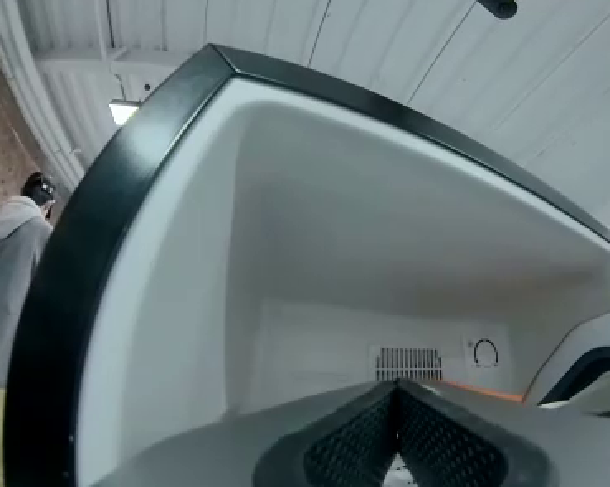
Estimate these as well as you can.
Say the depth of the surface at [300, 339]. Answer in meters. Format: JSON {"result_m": 0.234}
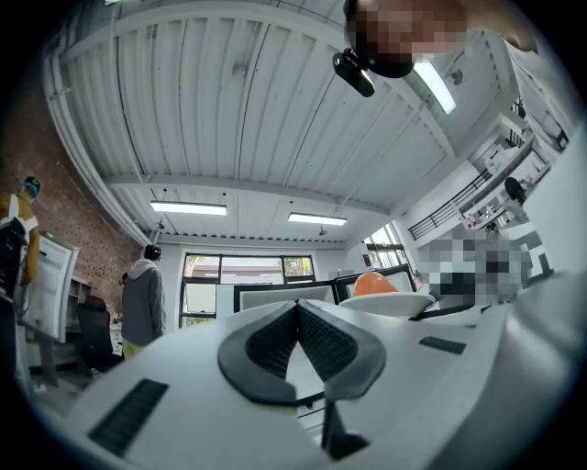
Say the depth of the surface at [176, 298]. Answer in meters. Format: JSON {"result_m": 2.422}
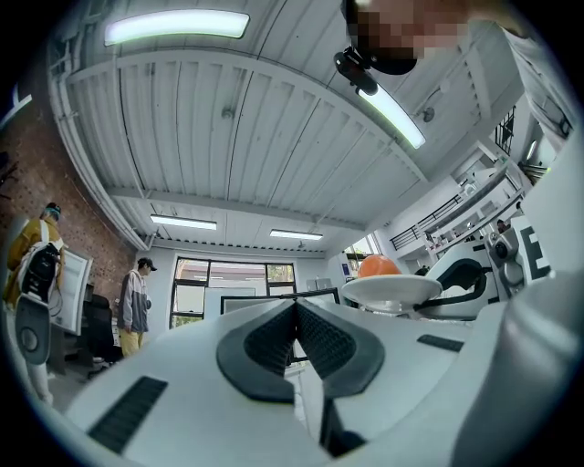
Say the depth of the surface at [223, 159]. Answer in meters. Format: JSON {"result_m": 1.589}
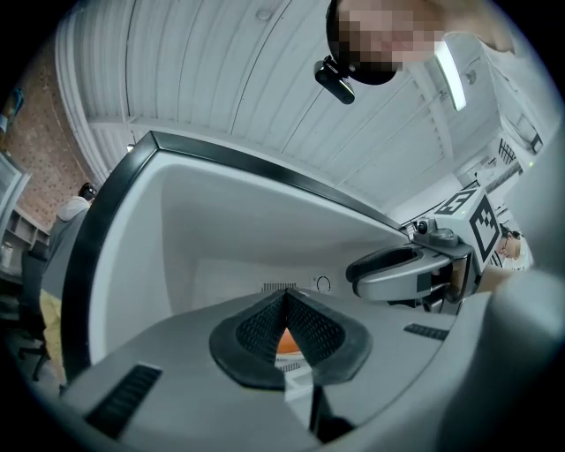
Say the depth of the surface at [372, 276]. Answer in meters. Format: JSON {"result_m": 0.104}
